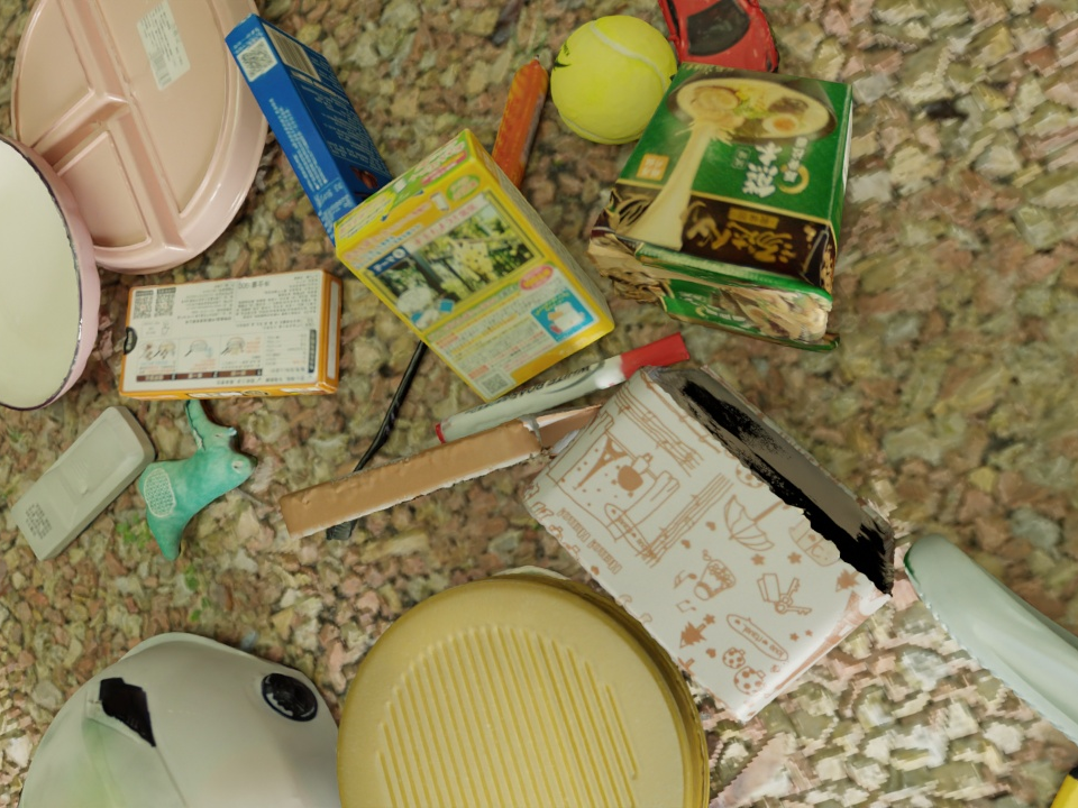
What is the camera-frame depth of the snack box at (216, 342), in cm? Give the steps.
Edge pixels: (127, 342), (339, 334)
Actual size across the view ≈ 13.7 cm
Apparent size = √((339 − 127)² + (342 − 334)²) = 212 px
Focal length ≈ 1030 px
Depth = focal length × actual size / apparent size = 1030 × 13.7 / 212 = 66.6 cm
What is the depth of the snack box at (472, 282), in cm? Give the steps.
Edge pixels: (391, 180), (546, 369)
Actual size across the view ≈ 13.0 cm
Apparent size = √((546 − 391)² + (369 − 180)²) = 244 px
Depth = focal length × actual size / apparent size = 1030 × 13.0 / 244 = 54.9 cm
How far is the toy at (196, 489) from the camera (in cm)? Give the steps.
Edge pixels: (235, 429), (148, 526)
Actual size across the view ≈ 8.7 cm
Apparent size = √((235 − 148)² + (526 − 429)²) = 130 px
Depth = focal length × actual size / apparent size = 1030 × 8.7 / 130 = 68.9 cm
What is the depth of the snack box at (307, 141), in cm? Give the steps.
Edge pixels: (253, 14), (356, 206)
Actual size across the view ≈ 12.8 cm
Apparent size = √((356 − 253)² + (206 − 14)²) = 218 px
Depth = focal length × actual size / apparent size = 1030 × 12.8 / 218 = 60.5 cm
